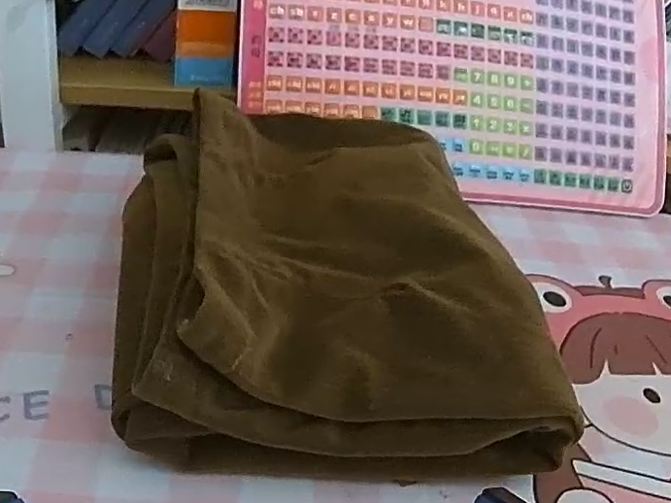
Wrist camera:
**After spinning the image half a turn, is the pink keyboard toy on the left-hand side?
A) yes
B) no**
A)

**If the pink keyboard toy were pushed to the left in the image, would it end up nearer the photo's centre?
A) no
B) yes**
B)

